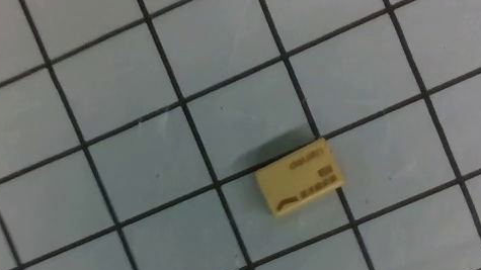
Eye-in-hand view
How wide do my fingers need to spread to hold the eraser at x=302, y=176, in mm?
22
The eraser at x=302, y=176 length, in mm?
34
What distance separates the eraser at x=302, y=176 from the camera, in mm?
268
